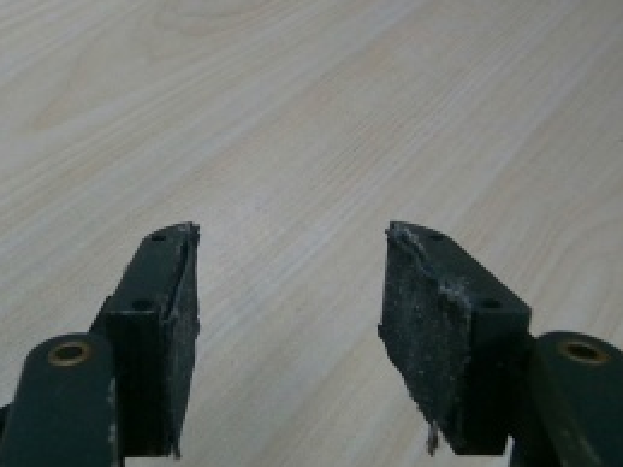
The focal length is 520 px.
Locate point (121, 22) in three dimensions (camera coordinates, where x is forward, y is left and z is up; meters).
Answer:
(0.215, 0.082, 0.091)

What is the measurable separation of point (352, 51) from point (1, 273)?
17.0 cm

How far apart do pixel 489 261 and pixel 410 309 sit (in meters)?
0.11

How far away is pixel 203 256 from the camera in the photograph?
0.17 m

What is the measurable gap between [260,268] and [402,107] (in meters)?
0.10

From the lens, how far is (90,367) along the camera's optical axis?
0.06 metres

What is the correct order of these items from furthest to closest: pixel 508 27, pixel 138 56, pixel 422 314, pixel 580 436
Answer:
pixel 508 27 → pixel 138 56 → pixel 422 314 → pixel 580 436

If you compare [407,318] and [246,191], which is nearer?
[407,318]

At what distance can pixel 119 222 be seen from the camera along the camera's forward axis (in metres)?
0.17

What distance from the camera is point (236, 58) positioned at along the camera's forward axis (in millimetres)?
218

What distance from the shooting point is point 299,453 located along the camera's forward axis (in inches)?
5.59

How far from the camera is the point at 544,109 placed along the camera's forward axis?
0.24 meters

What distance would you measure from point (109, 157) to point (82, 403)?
0.14 metres

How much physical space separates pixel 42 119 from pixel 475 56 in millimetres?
193

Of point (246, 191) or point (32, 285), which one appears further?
point (246, 191)

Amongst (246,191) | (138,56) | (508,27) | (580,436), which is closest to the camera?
(580,436)

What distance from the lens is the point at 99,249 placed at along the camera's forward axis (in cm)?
15.9

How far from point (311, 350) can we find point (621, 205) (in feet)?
0.47

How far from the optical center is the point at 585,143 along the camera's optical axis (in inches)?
9.29

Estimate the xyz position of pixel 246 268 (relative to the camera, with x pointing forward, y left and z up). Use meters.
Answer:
(0.168, 0.021, -0.011)

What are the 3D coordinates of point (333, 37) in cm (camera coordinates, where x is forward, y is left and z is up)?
(23.9, -0.9, 8.9)

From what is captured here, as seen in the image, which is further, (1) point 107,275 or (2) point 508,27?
(2) point 508,27

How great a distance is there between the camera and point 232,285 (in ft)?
0.54
